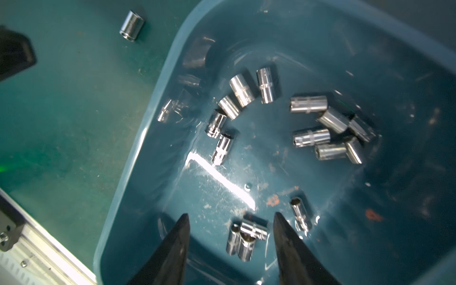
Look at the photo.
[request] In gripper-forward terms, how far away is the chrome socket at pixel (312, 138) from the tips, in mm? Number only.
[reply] 53
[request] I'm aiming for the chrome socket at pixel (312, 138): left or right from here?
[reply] right
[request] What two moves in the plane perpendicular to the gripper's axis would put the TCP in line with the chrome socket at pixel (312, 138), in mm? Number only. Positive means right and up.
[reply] [68, 30]
